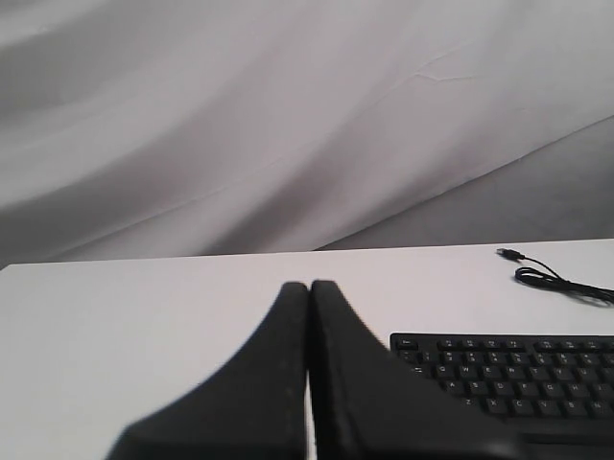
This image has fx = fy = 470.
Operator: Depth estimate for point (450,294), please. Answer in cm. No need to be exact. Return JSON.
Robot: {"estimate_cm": 45}
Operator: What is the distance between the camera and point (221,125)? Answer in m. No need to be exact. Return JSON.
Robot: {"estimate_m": 0.67}
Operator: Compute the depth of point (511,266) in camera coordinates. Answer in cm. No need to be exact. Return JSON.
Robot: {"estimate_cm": 48}
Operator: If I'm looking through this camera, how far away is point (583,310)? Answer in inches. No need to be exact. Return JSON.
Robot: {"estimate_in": 16}
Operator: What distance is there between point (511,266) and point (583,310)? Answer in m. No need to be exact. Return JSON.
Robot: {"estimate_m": 0.09}
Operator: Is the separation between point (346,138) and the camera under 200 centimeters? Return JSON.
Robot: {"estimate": true}
